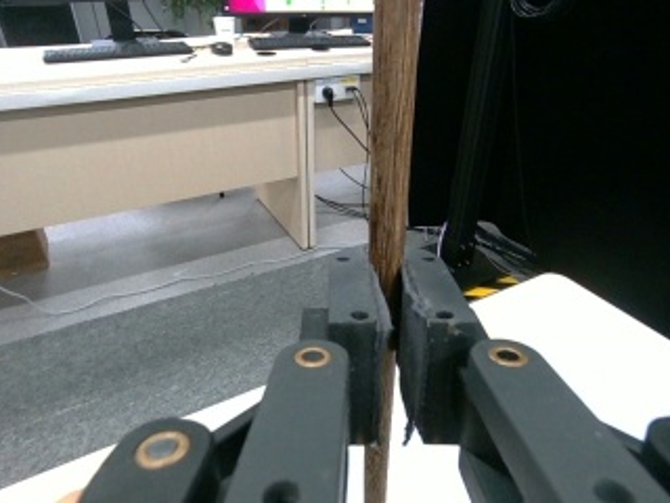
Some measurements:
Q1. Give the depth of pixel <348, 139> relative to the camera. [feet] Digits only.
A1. 5.6

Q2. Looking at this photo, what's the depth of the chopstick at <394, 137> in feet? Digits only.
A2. 0.3

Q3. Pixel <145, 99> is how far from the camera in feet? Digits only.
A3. 4.3

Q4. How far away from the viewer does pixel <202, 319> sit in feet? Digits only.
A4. 4.9

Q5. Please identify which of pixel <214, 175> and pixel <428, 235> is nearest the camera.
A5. pixel <214, 175>

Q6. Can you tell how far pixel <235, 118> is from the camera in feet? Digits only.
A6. 4.8

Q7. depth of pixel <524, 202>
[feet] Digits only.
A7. 4.9

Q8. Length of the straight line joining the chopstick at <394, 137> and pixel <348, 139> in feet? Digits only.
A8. 5.4

